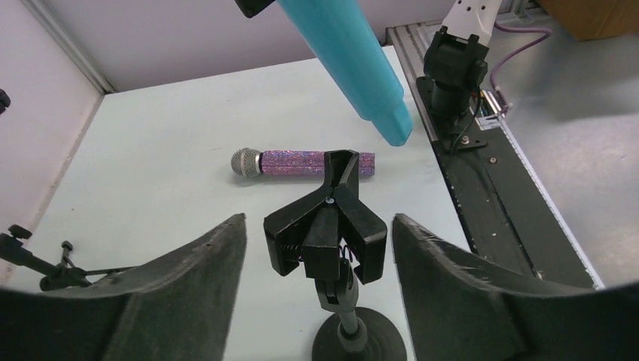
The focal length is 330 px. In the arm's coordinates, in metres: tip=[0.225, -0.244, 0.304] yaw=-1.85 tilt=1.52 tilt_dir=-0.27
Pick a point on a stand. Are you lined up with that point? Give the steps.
Stand: pixel (65, 276)
Spot straight below the gripper: (318, 222)
Offset right in the picture: about -0.377 m
Offset up in the picture: about 0.080 m, ignoring height (the point only appears below the landing spot because of the viewpoint)
Picture right, in the arm's axes = (cos(yaw), sin(yaw)) = (cos(-1.85), sin(-1.85)) = (-0.276, -0.961)
Picture up, in the arm's axes = (-sin(yaw), cos(yaw)) = (0.961, -0.276)
Move = offset right * picture right + offset up * picture up = -0.377 * (-0.276, -0.961) + 0.080 * (0.961, -0.276) = (0.181, 0.340) m
New position = tip + move = (0.225, -0.244) + (0.181, 0.340) = (0.406, 0.096) m
Length of the move = sqrt(0.181^2 + 0.340^2) = 0.385 m
Lined up (within 0.02 m)? 0.385 >= 0.02, so no
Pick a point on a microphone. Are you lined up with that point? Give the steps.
Microphone: pixel (254, 162)
Spot straight below the gripper: (318, 222)
Offset right in the picture: about -0.152 m
Offset up in the picture: about 0.273 m
Picture right, in the arm's axes = (cos(yaw), sin(yaw)) = (cos(-1.85), sin(-1.85)) = (-0.276, -0.961)
Picture up, in the arm's axes = (-sin(yaw), cos(yaw)) = (0.961, -0.276)
Move = offset right * picture right + offset up * picture up = -0.152 * (-0.276, -0.961) + 0.273 * (0.961, -0.276) = (0.304, 0.071) m
New position = tip + move = (0.225, -0.244) + (0.304, 0.071) = (0.529, -0.173) m
Length of the move = sqrt(0.304^2 + 0.071^2) = 0.312 m
Lined up (within 0.02 m)? 0.312 >= 0.02, so no
